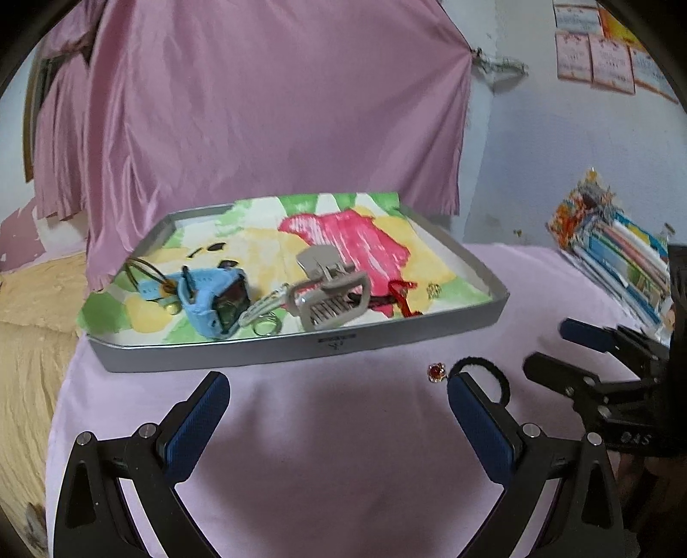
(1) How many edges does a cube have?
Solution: Twelve edges
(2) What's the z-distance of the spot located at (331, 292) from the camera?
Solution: Roughly 17.6 centimeters.
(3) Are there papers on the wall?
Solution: Yes, several papers are stuck on the wall at the upper right.
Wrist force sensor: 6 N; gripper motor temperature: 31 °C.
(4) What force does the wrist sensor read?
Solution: The wrist force sensor reads 6 N.
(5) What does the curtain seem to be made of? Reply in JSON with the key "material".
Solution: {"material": "fabric"}
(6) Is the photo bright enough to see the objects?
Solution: Yes, the scene is lit well enough to see the objects clearly.
